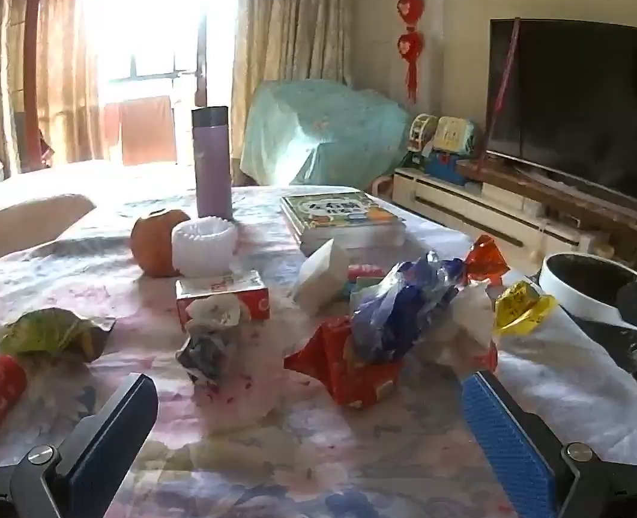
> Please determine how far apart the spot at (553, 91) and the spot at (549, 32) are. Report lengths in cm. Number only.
26.1
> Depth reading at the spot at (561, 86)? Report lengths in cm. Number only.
115.5
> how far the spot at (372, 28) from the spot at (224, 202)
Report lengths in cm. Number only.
232.8
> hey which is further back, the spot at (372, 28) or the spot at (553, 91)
spot at (372, 28)
